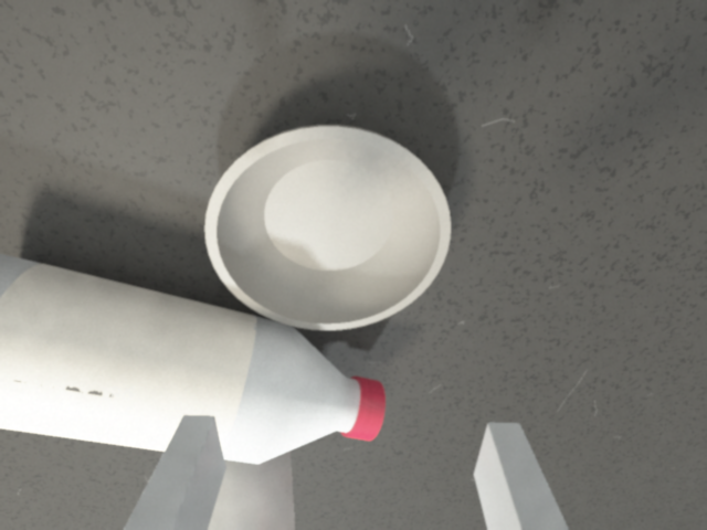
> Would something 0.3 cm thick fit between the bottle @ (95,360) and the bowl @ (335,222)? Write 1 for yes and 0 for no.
1
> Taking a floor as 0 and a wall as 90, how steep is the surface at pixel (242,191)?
48°
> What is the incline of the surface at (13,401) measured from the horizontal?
15°
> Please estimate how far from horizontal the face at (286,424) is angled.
41°
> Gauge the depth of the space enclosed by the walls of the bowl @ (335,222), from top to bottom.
1.9 cm
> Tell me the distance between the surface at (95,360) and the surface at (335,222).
10.4 cm
